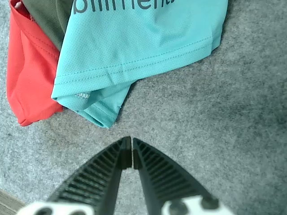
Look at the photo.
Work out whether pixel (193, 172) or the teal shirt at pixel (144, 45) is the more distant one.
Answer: pixel (193, 172)
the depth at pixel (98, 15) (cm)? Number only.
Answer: 15.4
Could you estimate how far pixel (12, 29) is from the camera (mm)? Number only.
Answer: 225
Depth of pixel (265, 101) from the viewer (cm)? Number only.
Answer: 19.2
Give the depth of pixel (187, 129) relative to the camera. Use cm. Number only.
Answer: 20.9
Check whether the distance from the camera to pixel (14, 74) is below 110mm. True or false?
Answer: false
